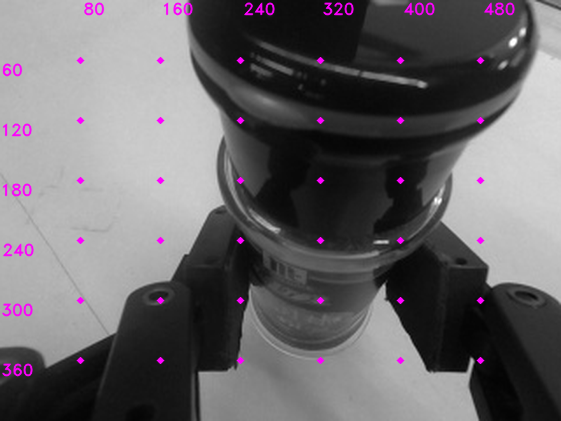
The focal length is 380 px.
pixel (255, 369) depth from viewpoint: 14.6 centimeters.
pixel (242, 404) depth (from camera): 13.9 centimeters.
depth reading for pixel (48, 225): 18.2 centimeters.
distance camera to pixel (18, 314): 15.9 centimeters.
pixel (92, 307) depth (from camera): 16.0 centimeters.
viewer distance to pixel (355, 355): 14.7 centimeters.
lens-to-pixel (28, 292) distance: 16.4 centimeters.
